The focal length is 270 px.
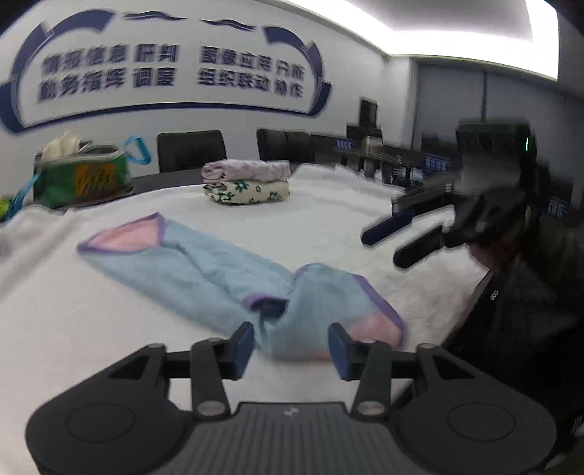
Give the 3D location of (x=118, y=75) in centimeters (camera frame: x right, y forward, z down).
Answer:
(-160.0, 165.3, -174.2)

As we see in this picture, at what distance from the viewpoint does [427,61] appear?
3.19 metres

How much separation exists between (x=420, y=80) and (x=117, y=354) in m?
5.13

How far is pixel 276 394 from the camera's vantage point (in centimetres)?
17.6

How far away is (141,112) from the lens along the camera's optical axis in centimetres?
198.2

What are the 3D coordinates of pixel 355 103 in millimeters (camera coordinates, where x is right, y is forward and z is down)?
(971, 3580, -2463)

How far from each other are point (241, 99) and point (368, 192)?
2.52 meters

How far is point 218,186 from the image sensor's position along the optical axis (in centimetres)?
55.6

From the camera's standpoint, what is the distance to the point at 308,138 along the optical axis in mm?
2016

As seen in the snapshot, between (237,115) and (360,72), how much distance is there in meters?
2.25

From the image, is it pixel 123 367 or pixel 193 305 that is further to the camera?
pixel 193 305

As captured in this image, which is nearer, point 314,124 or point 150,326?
point 150,326

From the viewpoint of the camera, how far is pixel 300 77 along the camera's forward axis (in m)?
2.86

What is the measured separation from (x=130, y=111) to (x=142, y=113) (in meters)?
0.13

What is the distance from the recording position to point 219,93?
7.819 feet

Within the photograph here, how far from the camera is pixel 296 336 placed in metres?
0.20

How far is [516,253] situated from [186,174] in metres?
1.04

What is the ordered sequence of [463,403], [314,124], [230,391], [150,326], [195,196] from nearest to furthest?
[463,403] → [230,391] → [150,326] → [195,196] → [314,124]

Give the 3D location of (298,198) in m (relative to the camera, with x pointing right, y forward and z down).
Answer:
(0.015, 0.664, -0.163)

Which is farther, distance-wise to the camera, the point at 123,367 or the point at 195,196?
the point at 195,196

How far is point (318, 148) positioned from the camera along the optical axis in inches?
121.27

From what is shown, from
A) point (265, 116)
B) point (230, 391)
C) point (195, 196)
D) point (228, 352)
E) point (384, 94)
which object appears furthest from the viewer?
point (384, 94)

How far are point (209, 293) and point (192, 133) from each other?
1.76 m
